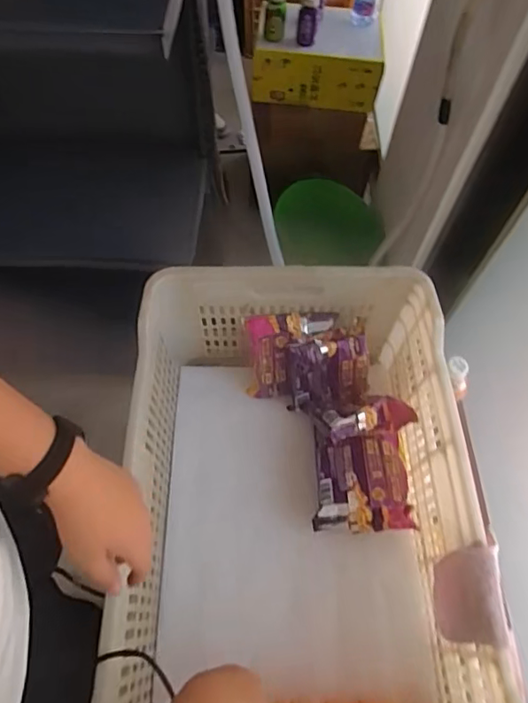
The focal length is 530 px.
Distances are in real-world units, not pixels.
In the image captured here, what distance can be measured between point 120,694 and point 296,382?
0.436m

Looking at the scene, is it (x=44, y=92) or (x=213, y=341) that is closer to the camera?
(x=213, y=341)

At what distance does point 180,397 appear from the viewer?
984 mm

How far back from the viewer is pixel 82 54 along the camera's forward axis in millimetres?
966

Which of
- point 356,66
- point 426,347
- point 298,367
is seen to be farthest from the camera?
point 356,66

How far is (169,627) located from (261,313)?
0.499 meters

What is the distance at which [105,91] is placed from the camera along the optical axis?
1064 mm

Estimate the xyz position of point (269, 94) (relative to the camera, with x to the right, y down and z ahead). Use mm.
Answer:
(17, -760, 1426)

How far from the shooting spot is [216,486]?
0.978m

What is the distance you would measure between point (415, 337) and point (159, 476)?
1.399ft

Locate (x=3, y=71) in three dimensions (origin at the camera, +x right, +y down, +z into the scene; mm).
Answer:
(-542, -582, 996)

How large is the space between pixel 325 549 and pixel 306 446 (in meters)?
0.155

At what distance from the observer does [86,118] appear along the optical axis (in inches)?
43.98

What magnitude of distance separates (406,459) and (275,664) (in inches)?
13.86

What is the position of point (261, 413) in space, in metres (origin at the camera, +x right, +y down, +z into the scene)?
(-0.003, 0.093, 0.969)

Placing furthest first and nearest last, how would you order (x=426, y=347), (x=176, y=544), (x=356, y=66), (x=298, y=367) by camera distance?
(x=356, y=66), (x=176, y=544), (x=298, y=367), (x=426, y=347)

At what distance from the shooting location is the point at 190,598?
3.110 feet

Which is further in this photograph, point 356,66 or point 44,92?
point 356,66

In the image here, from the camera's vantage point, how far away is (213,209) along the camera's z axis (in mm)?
2130

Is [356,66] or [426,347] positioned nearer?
[426,347]

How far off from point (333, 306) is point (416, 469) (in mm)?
263

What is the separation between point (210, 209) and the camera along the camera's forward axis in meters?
2.135

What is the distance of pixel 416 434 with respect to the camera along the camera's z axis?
855 mm
